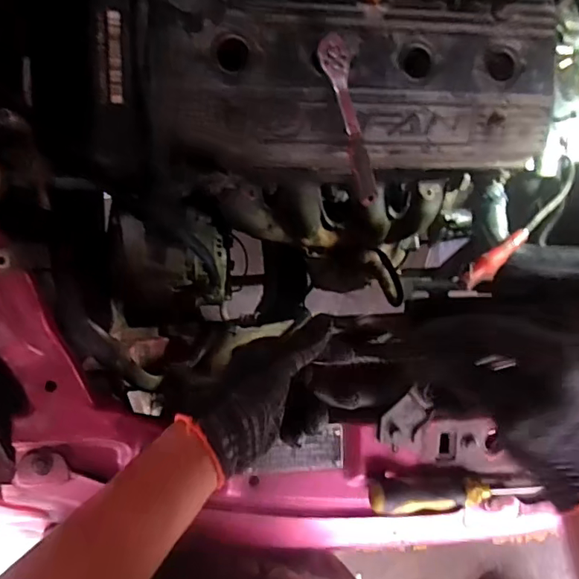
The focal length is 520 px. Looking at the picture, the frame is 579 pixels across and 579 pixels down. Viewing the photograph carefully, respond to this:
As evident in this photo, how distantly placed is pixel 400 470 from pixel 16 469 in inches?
13.40

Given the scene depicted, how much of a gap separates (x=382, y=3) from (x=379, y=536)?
50.1cm

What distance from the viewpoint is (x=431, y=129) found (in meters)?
0.501

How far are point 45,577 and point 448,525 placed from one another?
0.364 metres

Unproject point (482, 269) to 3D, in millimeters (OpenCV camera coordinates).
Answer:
(196, -20, 525)

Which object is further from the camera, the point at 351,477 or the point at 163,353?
the point at 163,353

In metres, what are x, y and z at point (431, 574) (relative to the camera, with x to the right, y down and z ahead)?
(0.373, 0.750, 1.363)

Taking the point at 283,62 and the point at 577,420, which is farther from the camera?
the point at 283,62

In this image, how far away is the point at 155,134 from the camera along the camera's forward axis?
1.485 feet

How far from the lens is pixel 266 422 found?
37.7cm

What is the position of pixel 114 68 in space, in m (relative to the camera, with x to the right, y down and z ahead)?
(-0.147, -0.185, 0.433)

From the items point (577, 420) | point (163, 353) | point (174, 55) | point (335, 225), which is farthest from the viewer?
point (163, 353)

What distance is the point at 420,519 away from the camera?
500 mm

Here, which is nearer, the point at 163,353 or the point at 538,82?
the point at 538,82

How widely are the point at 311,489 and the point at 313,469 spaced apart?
0.019 meters

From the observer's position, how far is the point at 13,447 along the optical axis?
0.441 m

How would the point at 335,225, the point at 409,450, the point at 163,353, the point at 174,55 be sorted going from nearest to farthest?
the point at 174,55
the point at 409,450
the point at 335,225
the point at 163,353

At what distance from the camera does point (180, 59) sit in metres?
0.441

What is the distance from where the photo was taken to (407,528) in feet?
1.648

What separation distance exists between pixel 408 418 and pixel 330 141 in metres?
0.271

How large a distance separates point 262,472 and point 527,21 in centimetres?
50.4

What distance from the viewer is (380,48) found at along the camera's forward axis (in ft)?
1.554

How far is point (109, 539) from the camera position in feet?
1.047
